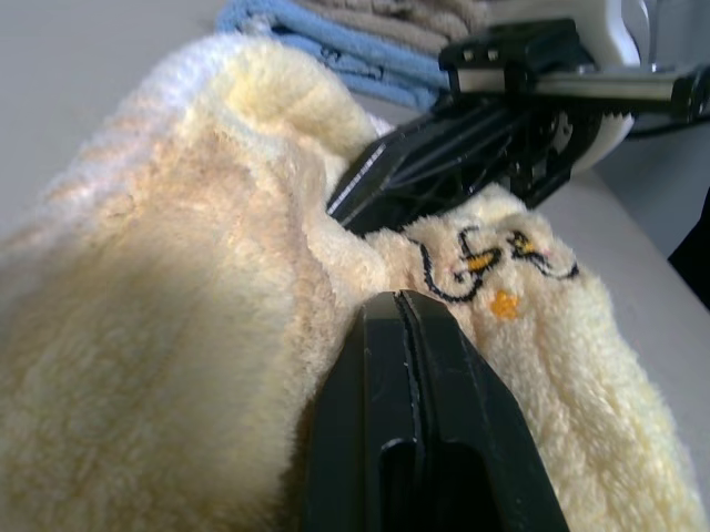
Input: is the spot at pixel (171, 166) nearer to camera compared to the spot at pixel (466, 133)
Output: yes
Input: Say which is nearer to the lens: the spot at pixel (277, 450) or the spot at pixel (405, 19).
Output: the spot at pixel (277, 450)
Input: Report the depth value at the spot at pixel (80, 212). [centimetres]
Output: approx. 6.9 cm
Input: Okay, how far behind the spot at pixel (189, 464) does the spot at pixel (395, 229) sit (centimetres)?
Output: approx. 6.6 cm
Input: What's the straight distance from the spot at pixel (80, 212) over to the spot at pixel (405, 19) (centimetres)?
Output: approx. 26.0 cm
